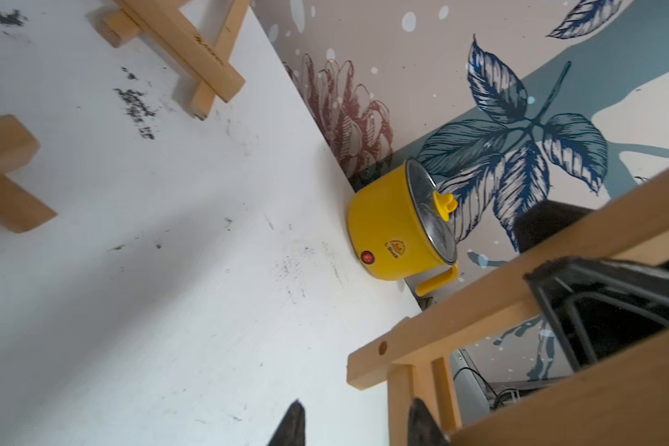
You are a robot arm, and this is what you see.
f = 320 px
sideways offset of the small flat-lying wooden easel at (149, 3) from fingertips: Left: 7.3in.
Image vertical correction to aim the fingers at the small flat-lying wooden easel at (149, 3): Up.
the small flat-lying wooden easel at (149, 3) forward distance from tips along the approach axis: 11.1in.
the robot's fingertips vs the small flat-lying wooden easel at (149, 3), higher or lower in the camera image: Lower.
